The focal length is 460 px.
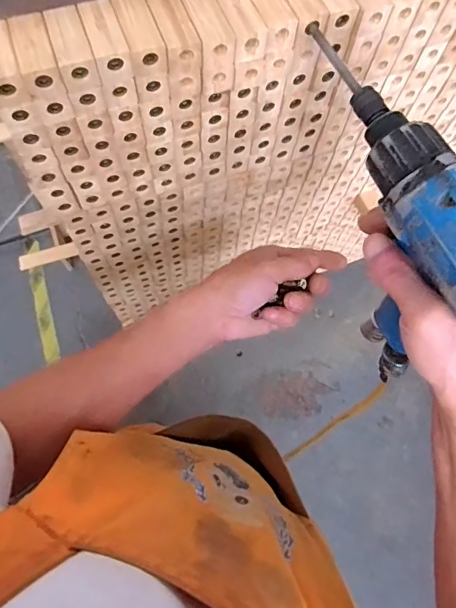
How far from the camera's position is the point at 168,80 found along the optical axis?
31.7 cm

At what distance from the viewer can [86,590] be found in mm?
229

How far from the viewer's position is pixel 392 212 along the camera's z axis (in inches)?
10.62

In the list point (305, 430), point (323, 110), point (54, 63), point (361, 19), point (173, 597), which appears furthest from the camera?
point (305, 430)

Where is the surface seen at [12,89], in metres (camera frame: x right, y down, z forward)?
(-0.144, -0.144, 0.288)

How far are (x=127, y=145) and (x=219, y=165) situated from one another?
0.101 meters

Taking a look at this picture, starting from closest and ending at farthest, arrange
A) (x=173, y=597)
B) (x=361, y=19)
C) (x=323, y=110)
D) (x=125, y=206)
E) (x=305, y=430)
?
(x=173, y=597) → (x=361, y=19) → (x=323, y=110) → (x=125, y=206) → (x=305, y=430)

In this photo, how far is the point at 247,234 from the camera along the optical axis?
2.017 feet

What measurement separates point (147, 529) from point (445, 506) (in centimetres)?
20.4

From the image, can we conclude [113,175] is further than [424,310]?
Yes

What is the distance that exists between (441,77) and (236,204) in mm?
245

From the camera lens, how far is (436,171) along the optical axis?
24.3 cm

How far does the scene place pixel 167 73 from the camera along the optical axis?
0.311 m

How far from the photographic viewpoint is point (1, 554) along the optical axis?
0.232 meters

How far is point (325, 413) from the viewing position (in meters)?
1.496

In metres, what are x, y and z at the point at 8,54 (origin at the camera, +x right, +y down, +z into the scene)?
(-0.146, -0.165, 0.282)

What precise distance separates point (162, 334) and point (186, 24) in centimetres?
24.9

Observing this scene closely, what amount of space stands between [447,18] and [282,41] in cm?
14.3

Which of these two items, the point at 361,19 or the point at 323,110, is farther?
the point at 323,110

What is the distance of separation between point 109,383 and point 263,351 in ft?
3.626

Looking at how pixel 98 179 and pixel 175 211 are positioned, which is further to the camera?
pixel 175 211

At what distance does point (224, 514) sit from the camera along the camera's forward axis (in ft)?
1.263

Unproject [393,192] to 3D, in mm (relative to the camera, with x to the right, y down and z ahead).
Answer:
(96, -66, 261)
